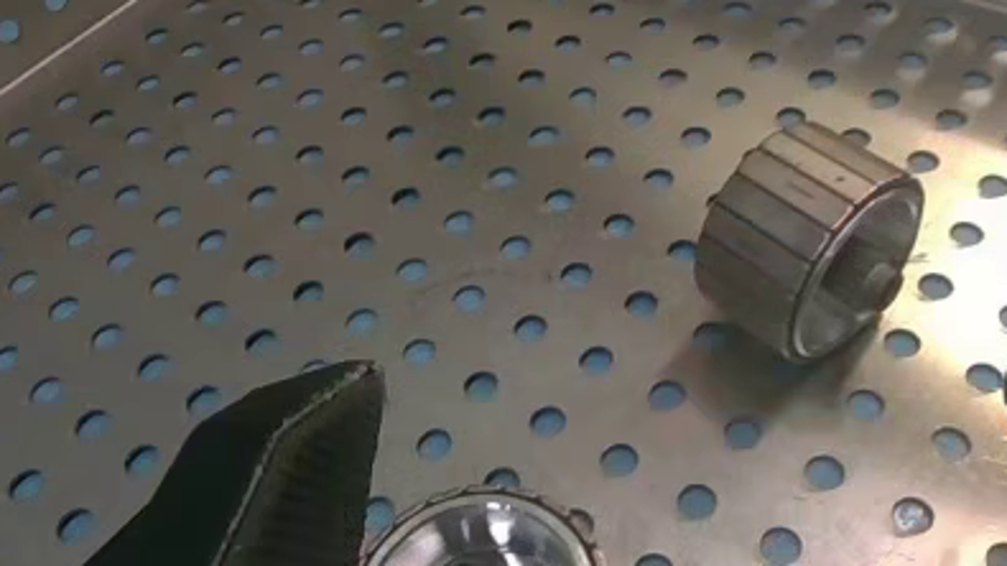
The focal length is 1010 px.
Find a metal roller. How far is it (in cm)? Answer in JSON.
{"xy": [811, 223], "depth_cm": 16.5}
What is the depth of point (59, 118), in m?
0.27
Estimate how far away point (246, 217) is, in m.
0.23
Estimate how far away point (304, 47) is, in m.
0.28
